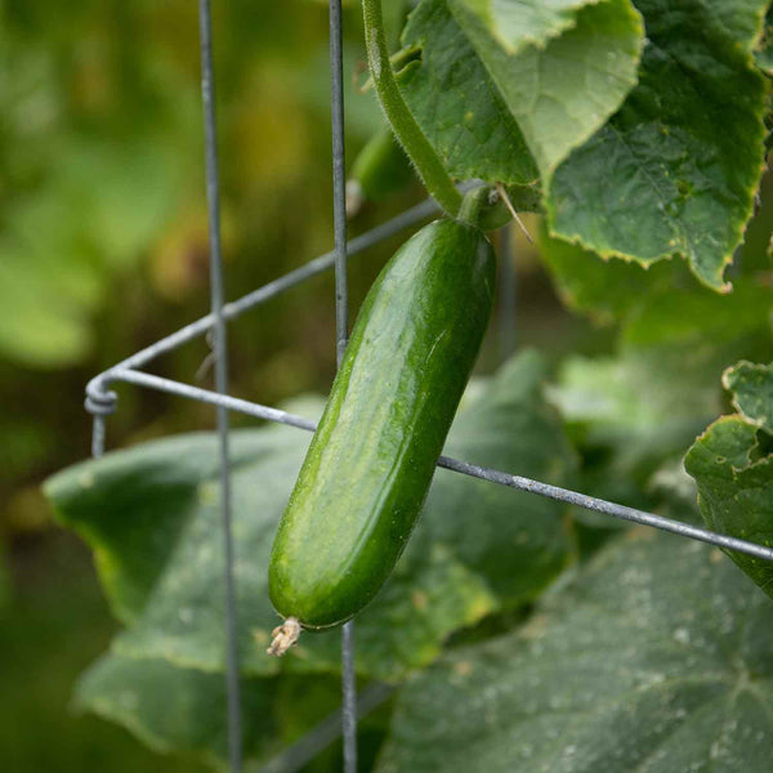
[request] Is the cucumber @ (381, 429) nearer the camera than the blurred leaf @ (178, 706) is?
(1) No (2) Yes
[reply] 2
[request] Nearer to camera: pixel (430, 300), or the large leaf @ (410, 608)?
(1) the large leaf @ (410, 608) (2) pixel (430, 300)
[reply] 2
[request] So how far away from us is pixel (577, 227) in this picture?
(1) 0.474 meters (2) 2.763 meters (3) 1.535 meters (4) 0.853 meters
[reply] 1
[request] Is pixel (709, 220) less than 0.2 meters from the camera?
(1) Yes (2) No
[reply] 2
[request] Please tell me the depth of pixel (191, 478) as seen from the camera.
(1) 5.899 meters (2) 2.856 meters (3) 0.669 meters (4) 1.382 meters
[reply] 3
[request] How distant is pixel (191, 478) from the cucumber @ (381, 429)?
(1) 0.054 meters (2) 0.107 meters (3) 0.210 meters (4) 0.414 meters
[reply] 3
